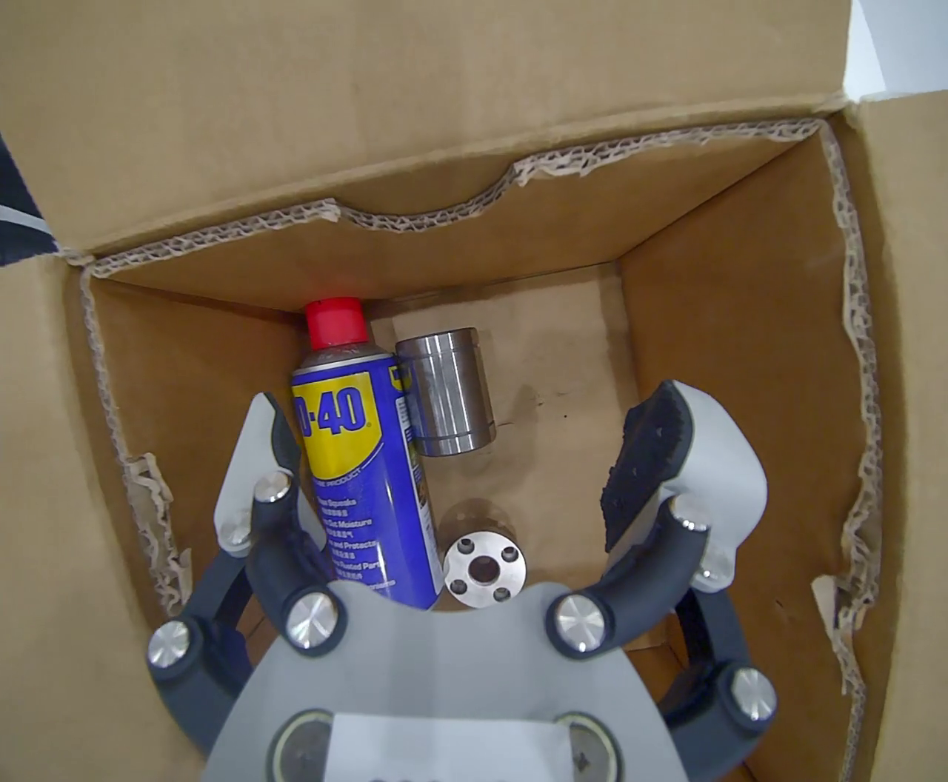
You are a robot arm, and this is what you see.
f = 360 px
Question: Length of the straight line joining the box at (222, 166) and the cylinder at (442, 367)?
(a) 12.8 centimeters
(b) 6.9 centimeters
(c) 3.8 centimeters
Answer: (a)

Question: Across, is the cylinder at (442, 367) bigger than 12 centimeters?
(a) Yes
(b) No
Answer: (b)

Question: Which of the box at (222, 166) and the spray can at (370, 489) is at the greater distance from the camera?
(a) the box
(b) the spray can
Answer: (b)

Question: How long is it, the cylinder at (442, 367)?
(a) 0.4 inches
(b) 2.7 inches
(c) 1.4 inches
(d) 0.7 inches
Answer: (b)

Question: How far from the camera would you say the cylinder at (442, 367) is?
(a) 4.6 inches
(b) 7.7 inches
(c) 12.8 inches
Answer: (b)

